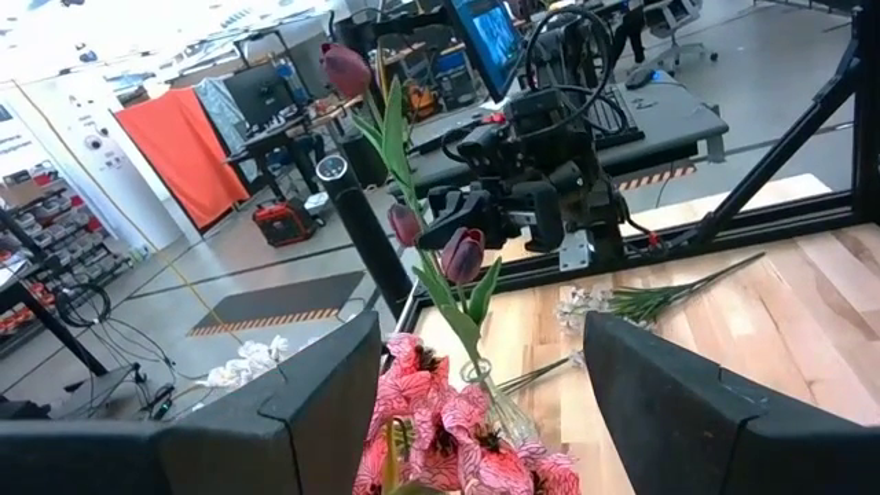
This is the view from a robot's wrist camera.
Right now, the pink blossoms at (443, 429) is 2 inches from the gripper tips.
